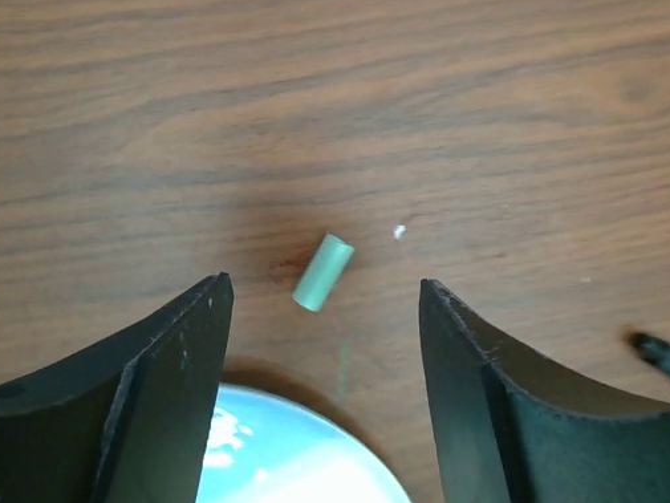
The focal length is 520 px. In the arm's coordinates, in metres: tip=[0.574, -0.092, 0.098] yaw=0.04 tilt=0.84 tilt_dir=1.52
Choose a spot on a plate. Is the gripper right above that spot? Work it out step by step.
Plate: at (292, 470)
Going straight down, the gripper lands at: (315, 264)
Error right in the image ~ -0.008 m
Error up in the image ~ -0.085 m
Image right, in the arm's axes = (cos(yaw), sin(yaw)) = (cos(0.04), sin(0.04)) = (0.999, 0.040)
Image up, in the arm's axes = (-sin(yaw), cos(yaw)) = (-0.040, 0.999)
Move = error right * image right + error up * image up = -0.008 * (0.999, 0.040) + (-0.085) * (-0.040, 0.999) = (-0.005, -0.085) m
New position = tip + move = (0.574, -0.092) + (-0.005, -0.085) = (0.569, -0.177) m
Length of the move = sqrt((-0.005)**2 + (-0.085)**2) = 0.085 m
Lined up (within 0.02 m)? 0.085 >= 0.02, so no
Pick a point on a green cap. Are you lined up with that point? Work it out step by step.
Green cap: at (324, 271)
Going straight down, the gripper lands at: (315, 264)
Error right in the image ~ 0.004 m
Error up in the image ~ -0.003 m
Image right, in the arm's axes = (cos(yaw), sin(yaw)) = (cos(0.04), sin(0.04)) = (0.999, 0.040)
Image up, in the arm's axes = (-sin(yaw), cos(yaw)) = (-0.040, 0.999)
Move = error right * image right + error up * image up = 0.004 * (0.999, 0.040) + (-0.003) * (-0.040, 0.999) = (0.004, -0.003) m
New position = tip + move = (0.574, -0.092) + (0.004, -0.003) = (0.578, -0.095) m
Length of the move = sqrt(0.004**2 + (-0.003)**2) = 0.005 m
Lined up (within 0.02 m)? 0.005 < 0.02, so yes
